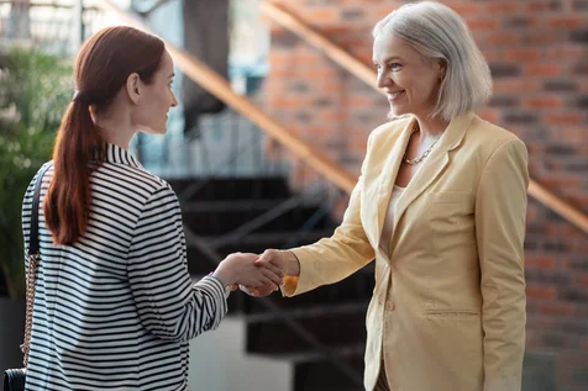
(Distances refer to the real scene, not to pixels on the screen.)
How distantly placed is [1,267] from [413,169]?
314cm

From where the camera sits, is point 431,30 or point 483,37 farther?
point 483,37

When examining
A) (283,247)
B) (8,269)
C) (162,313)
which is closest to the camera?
(162,313)

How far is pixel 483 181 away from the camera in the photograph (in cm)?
236

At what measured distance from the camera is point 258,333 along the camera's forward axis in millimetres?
5287

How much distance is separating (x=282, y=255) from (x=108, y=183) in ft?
1.92

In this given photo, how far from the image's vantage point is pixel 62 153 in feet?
7.38

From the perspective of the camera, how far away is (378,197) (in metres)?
2.54

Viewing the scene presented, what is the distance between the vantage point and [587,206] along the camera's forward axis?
5346 millimetres

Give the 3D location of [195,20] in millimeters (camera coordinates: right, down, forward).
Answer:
(-695, -1242, 8237)

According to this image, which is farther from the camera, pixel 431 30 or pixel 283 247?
pixel 283 247

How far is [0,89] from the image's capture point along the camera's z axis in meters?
4.97

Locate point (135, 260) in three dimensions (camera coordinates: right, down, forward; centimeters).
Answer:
(-30, 12, 217)

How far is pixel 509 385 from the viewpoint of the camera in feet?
7.82

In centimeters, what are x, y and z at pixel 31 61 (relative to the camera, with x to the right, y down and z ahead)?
(-113, -58, 500)

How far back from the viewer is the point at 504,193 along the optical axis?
7.74 feet

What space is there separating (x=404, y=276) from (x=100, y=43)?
80 centimetres

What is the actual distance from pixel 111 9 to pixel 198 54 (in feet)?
7.71

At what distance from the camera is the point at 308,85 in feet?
21.5

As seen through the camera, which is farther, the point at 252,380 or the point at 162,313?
the point at 252,380

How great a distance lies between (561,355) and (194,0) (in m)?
4.11

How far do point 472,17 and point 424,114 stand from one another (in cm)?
336

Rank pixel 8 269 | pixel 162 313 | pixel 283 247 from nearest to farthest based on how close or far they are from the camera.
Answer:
pixel 162 313 < pixel 8 269 < pixel 283 247
